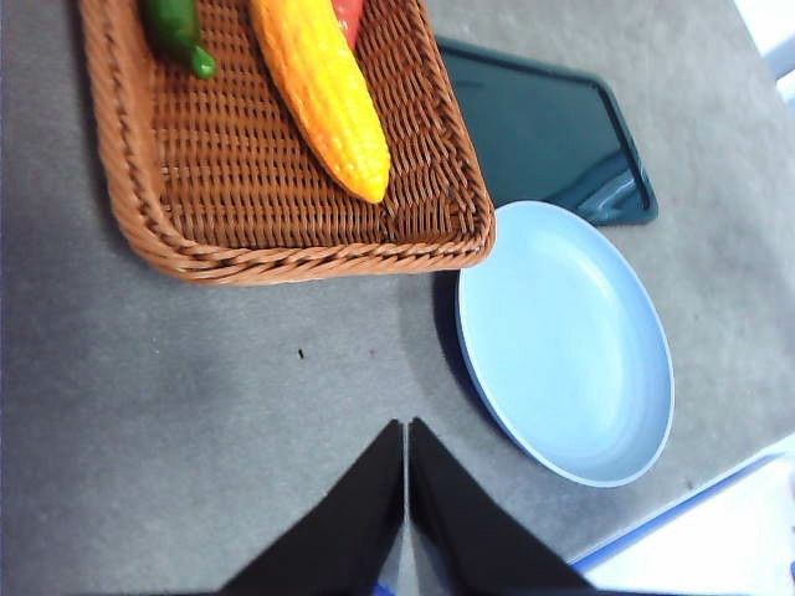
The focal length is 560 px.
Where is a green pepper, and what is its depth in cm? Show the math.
Location: (178, 30)
Endpoints: (155, 45), (200, 30)
Span in the image = √((200 - 155)² + (45 - 30)²) = 47 px
Physical span ≈ 2.4 cm
Distance = focal length × physical span / span in the image = 560 × 2.4 / 47 = 28.6 cm
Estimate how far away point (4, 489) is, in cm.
21.6
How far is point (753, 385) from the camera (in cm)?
54.1
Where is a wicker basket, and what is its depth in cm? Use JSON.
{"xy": [188, 255], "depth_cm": 21.7}
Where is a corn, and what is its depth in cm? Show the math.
Location: (321, 93)
Endpoints: (290, 112), (365, 80)
Span in the image = √((365 - 290)² + (112 - 80)²) = 82 px
Physical span ≈ 4.6 cm
Distance = focal length × physical span / span in the image = 560 × 4.6 / 82 = 31.4 cm
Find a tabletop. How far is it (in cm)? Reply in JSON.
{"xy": [188, 397], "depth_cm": 26.3}
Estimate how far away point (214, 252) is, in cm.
22.1
